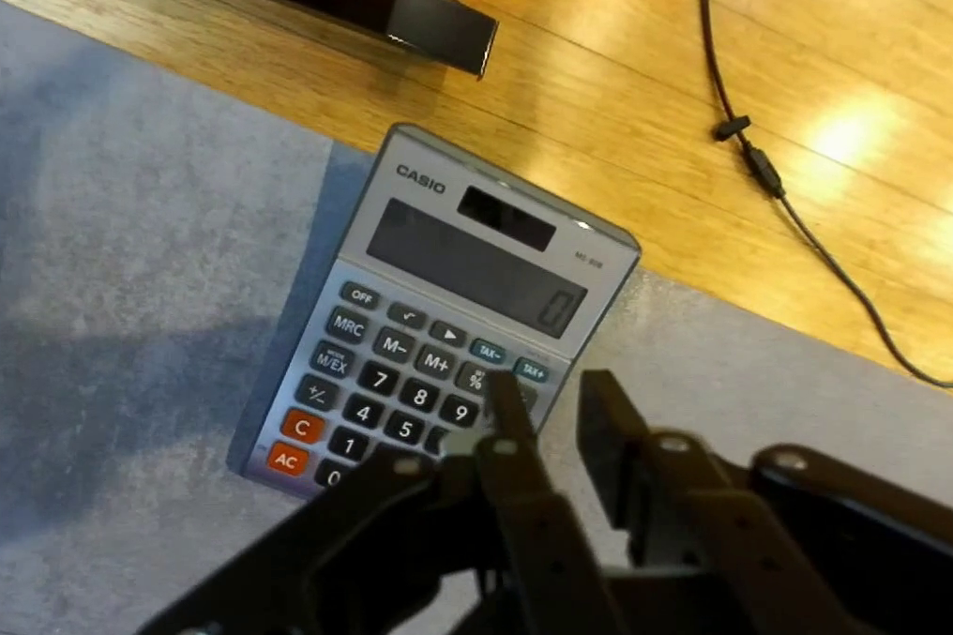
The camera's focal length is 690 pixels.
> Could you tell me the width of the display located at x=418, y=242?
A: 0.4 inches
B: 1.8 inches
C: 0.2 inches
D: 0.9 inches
D
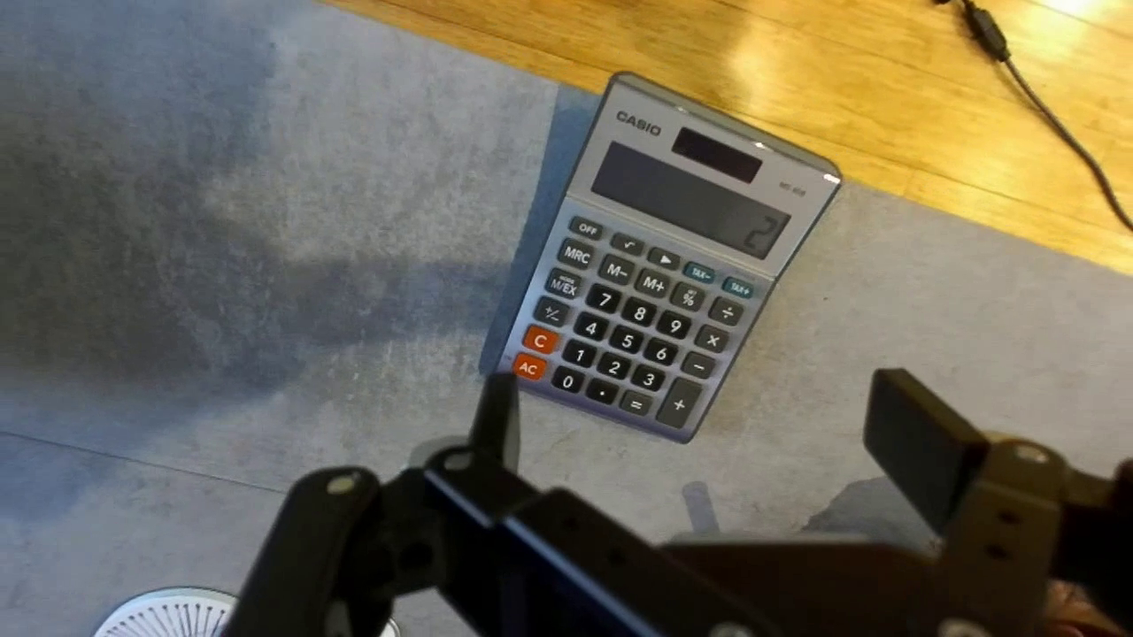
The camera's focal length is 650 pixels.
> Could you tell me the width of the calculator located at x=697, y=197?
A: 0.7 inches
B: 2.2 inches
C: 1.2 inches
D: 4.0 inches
D
